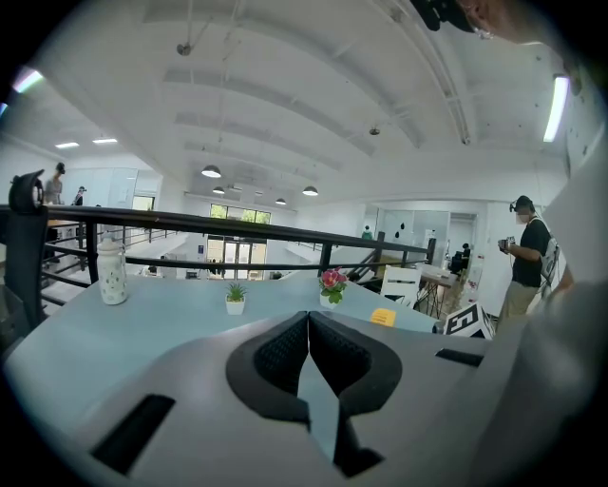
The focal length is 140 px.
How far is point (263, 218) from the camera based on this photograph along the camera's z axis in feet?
20.57

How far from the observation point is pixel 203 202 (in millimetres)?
5260

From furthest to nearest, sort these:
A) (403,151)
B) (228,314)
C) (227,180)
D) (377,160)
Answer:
(227,180) → (377,160) → (403,151) → (228,314)

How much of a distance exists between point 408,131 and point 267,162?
4.36 meters

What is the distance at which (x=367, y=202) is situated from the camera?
432.2 cm

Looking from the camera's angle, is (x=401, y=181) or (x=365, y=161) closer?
(x=401, y=181)

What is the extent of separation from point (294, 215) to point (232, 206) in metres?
2.84

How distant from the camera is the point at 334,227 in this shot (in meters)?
5.22

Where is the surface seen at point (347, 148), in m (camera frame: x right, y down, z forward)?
(1.252, -2.720, 3.668)

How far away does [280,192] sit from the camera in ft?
20.82

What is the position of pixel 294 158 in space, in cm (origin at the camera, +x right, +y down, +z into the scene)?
(-34.4, -281.4, 441.9)

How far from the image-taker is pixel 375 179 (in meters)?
4.02

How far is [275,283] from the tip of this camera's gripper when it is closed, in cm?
56.2

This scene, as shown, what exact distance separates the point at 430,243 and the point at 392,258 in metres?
1.77

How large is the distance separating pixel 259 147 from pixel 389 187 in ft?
13.51

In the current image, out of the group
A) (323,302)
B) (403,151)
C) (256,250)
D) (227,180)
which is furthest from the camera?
(256,250)

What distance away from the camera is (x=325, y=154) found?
13.591ft

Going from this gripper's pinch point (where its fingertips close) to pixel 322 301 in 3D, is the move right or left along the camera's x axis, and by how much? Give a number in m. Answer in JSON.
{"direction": "right", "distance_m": 0.057}

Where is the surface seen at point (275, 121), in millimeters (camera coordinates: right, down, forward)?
(-693, -2964, 2875)

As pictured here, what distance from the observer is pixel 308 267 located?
94.0 centimetres

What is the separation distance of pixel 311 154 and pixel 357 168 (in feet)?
5.47

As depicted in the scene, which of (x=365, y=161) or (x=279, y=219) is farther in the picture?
(x=279, y=219)

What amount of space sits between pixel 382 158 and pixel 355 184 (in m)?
1.24

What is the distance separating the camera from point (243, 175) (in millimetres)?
5524

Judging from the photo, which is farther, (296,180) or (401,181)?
(296,180)

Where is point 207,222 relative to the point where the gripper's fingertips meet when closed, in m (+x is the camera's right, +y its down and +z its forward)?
(-0.449, -0.144, 0.470)

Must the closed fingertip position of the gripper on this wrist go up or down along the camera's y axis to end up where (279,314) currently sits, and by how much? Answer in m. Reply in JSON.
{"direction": "down", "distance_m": 0.167}
